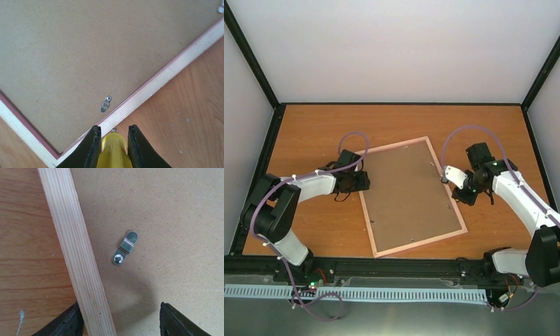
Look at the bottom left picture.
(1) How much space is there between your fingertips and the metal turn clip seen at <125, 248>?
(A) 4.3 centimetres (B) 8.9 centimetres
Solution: (A)
